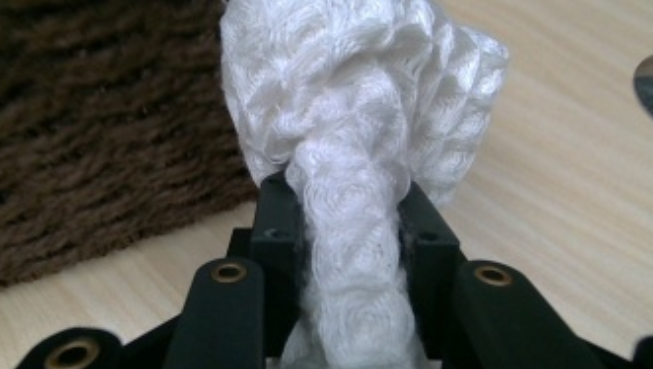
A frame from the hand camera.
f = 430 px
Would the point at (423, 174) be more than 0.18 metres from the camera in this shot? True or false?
false
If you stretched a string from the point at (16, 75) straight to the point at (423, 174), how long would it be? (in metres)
0.092 metres
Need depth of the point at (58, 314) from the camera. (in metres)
0.150 metres
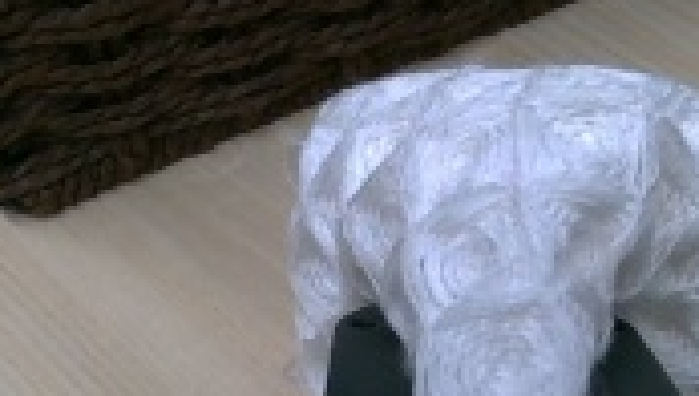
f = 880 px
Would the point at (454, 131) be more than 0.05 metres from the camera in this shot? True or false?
true
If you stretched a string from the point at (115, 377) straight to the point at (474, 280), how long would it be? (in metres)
0.110 metres
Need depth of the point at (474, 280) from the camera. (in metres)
0.082 metres
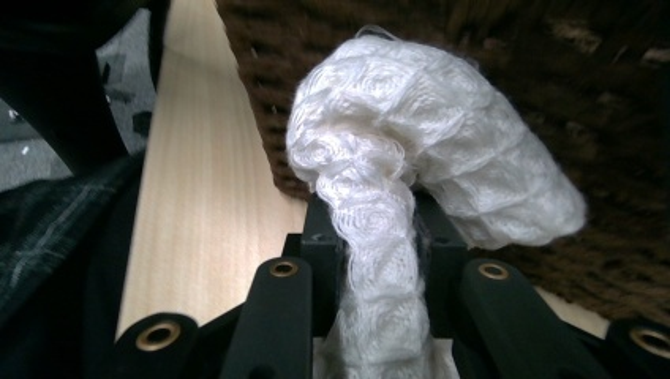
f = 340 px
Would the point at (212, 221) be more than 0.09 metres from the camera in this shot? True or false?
true
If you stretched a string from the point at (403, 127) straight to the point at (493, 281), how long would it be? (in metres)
0.036 metres
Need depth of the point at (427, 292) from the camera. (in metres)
0.074 metres
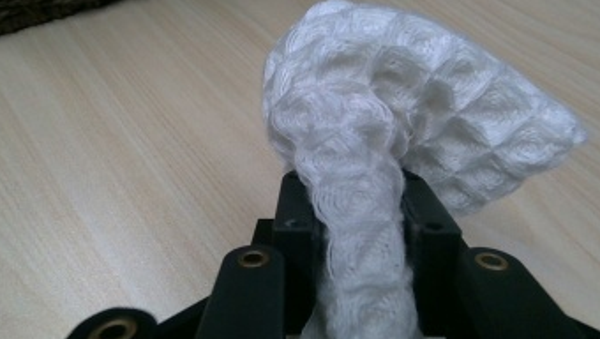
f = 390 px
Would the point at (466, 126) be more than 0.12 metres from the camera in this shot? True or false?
false
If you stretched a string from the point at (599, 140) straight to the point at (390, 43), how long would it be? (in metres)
0.156 metres
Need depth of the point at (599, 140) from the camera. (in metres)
0.176 metres
